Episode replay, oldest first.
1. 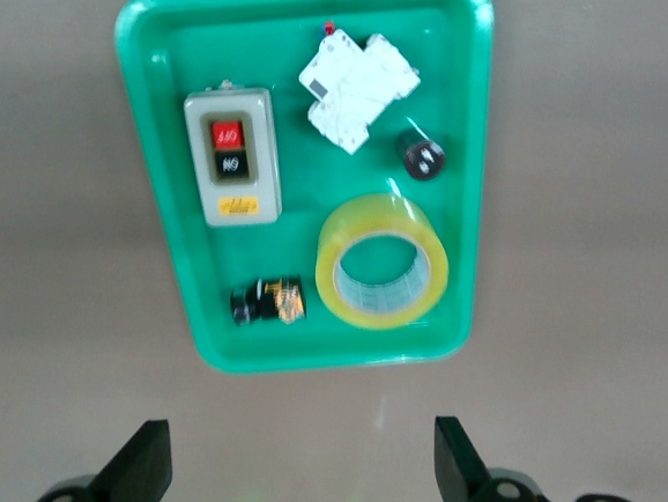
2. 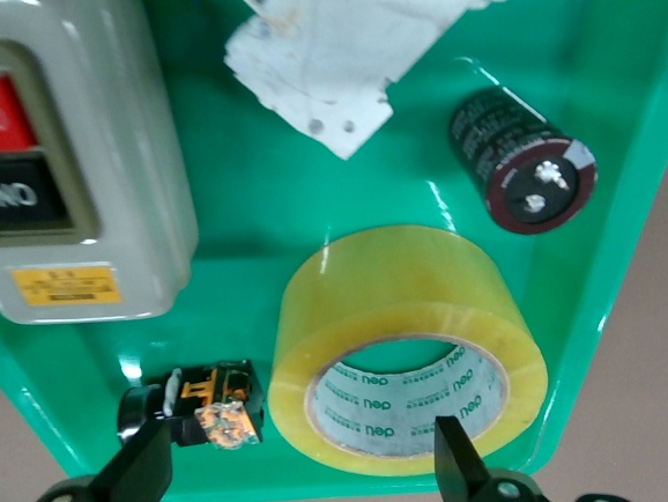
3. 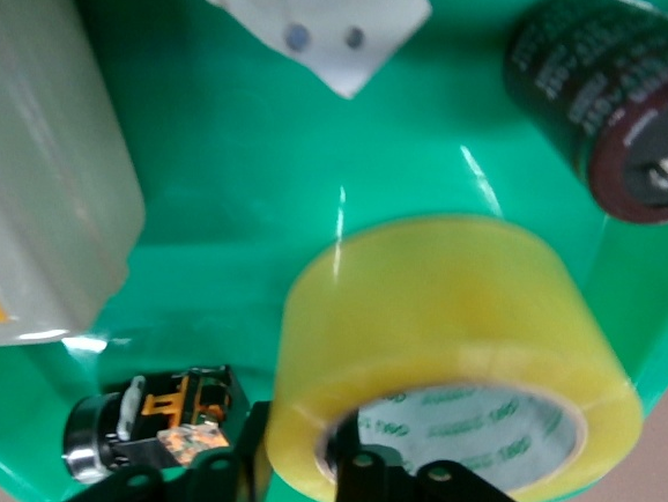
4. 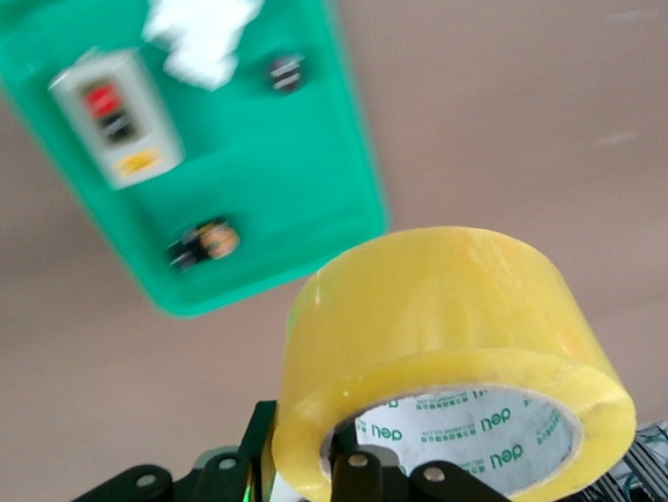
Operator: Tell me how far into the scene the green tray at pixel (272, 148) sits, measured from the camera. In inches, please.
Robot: The depth of the green tray at pixel (272, 148) is 17.4 inches.
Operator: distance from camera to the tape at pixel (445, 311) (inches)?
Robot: Along the camera's viewing axis, the tape at pixel (445, 311) is 4.4 inches out.
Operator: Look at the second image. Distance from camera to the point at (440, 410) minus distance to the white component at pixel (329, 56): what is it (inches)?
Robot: Taking the white component at pixel (329, 56) as the reference, the point at (440, 410) is farther away by 3.9 inches.
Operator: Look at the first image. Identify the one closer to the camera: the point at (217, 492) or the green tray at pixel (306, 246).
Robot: Measured from the camera, the closer of the point at (217, 492) and the green tray at pixel (306, 246) is the green tray at pixel (306, 246).
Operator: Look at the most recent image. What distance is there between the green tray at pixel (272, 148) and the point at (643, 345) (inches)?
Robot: The real-world distance between the green tray at pixel (272, 148) and the point at (643, 345) is approximately 26.5 inches.
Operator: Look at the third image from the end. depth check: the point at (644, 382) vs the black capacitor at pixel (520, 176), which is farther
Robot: As for the point at (644, 382) and the black capacitor at pixel (520, 176), the farther away is the point at (644, 382).
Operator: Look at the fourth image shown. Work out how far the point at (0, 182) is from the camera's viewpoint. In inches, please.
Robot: The point at (0, 182) appears at a camera distance of 16.2 inches.
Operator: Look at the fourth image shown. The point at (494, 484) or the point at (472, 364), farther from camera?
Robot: Between the point at (494, 484) and the point at (472, 364), the one lying at greater depth is the point at (494, 484).
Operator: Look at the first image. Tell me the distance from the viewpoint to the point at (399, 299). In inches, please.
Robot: The depth of the point at (399, 299) is 15.9 inches.
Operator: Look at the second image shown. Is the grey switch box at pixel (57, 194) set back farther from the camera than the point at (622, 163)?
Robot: nope
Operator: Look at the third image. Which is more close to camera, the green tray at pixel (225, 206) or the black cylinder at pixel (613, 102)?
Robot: Between the green tray at pixel (225, 206) and the black cylinder at pixel (613, 102), the one that comes first in depth is the black cylinder.
